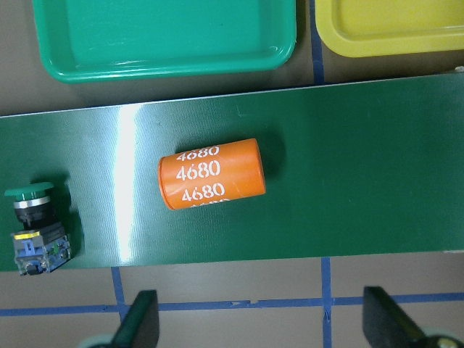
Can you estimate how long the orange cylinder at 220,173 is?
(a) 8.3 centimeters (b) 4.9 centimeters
a
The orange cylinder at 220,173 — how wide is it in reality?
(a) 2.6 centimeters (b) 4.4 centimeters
b
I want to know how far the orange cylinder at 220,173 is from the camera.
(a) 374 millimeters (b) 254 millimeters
b
